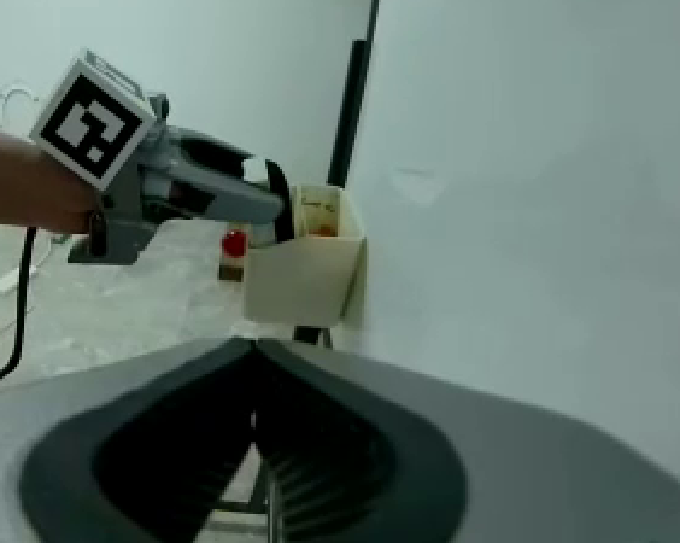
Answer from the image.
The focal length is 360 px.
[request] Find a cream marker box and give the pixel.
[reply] (312, 278)
